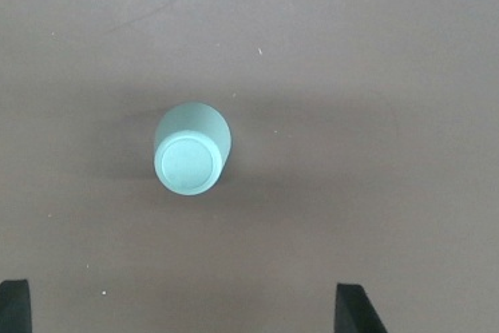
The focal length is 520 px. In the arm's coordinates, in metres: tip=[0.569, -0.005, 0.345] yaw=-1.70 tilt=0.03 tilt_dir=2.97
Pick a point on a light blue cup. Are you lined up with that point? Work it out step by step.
Light blue cup: at (194, 135)
Going straight down, the gripper lands at: (207, 129)
Offset right in the image ≈ -0.010 m
Offset up in the image ≈ -0.002 m
Image right, in the arm's axes = (cos(yaw), sin(yaw)) = (cos(-1.70), sin(-1.70)) = (-0.129, -0.992)
Image up, in the arm's axes = (-sin(yaw), cos(yaw)) = (0.992, -0.129)
Move = offset right * image right + offset up * image up = -0.010 * (-0.129, -0.992) + (-0.002) * (0.992, -0.129) = (-0.001, 0.010) m
New position = tip + move = (0.569, -0.005) + (-0.001, 0.010) = (0.568, 0.005) m
Distance to move = sqrt((-0.001)^2 + 0.010^2) = 0.010 m
Lined up (within 0.02 m)? 0.010 < 0.02, so yes
